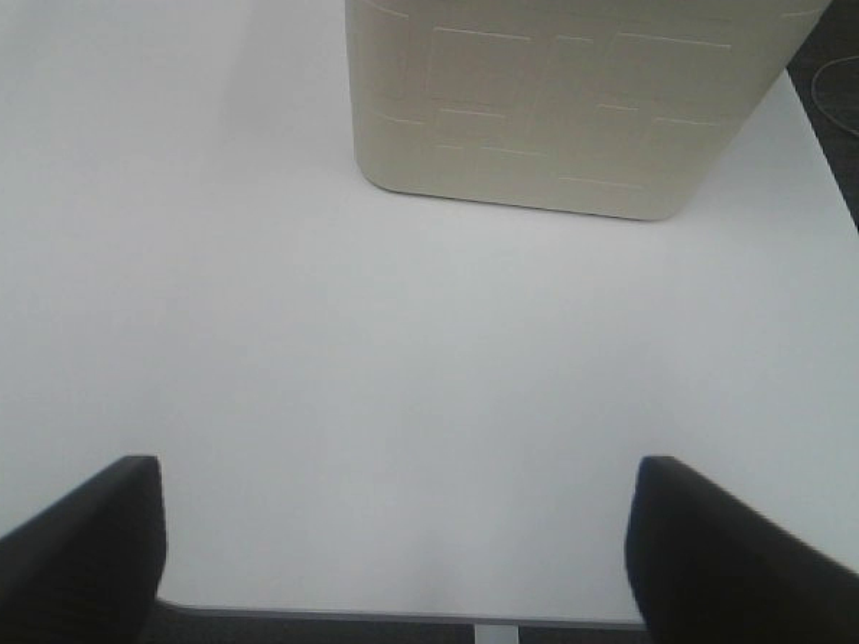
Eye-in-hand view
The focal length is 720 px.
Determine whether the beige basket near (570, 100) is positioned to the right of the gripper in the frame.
yes
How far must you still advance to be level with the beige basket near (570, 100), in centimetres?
29.4 centimetres forward.
